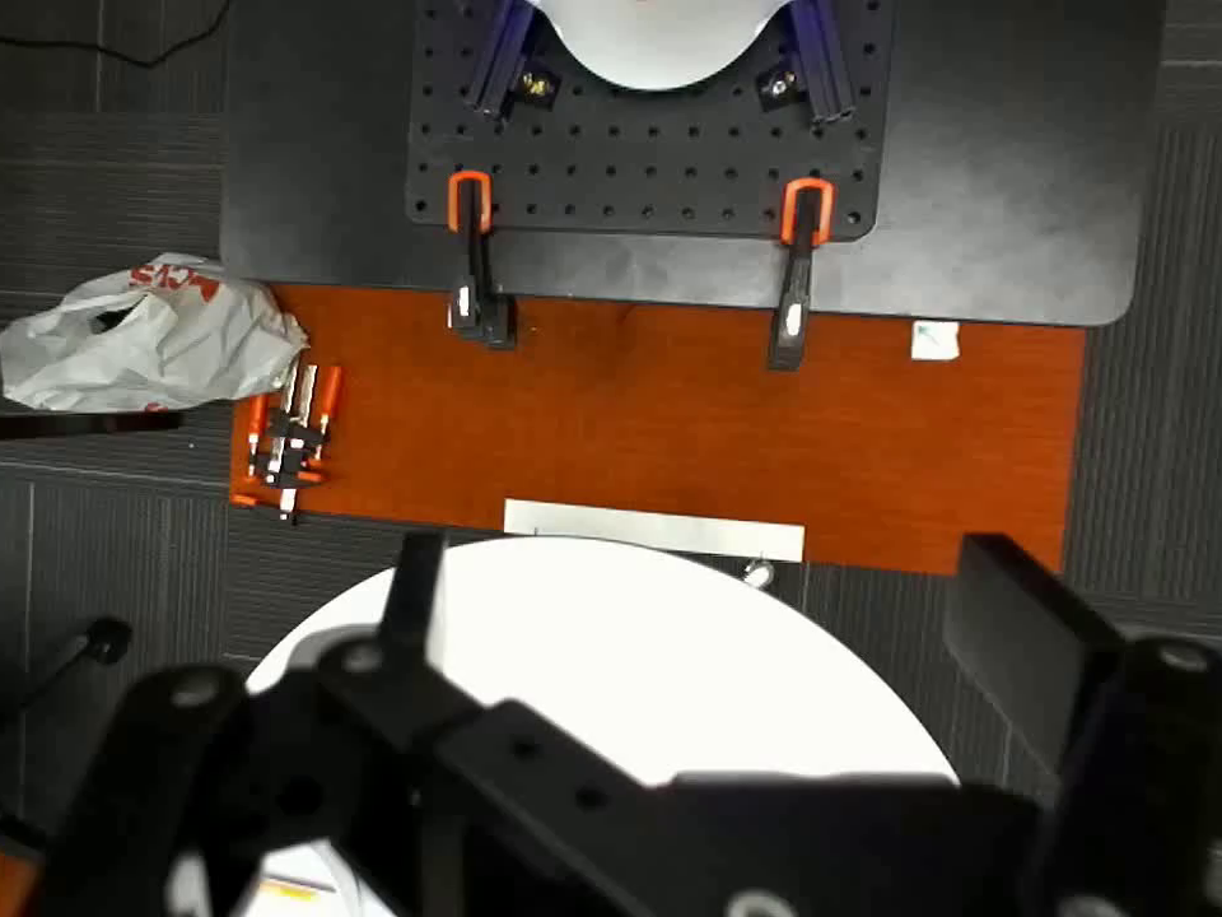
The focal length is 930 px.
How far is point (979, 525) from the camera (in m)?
1.348
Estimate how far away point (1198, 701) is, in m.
0.106
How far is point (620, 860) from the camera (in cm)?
7.5
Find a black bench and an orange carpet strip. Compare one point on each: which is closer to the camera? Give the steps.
Black bench: at (325, 178), depth ≈ 66.2 cm
Orange carpet strip: at (642, 406), depth ≈ 142.4 cm
Depths: 66.2 < 142.4
Closer: black bench
